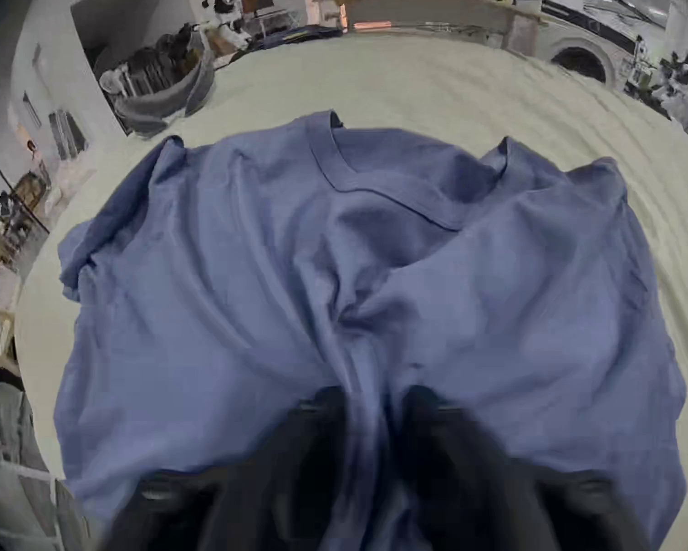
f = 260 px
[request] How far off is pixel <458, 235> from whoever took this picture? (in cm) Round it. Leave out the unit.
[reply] 15
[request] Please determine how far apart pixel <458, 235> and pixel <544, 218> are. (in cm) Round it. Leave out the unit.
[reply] 7
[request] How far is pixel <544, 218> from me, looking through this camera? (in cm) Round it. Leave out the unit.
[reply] 14
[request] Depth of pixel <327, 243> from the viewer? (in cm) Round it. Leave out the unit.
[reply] 16
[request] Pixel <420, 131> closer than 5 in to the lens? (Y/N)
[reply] N
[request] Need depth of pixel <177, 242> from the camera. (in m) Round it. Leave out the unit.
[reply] 0.18
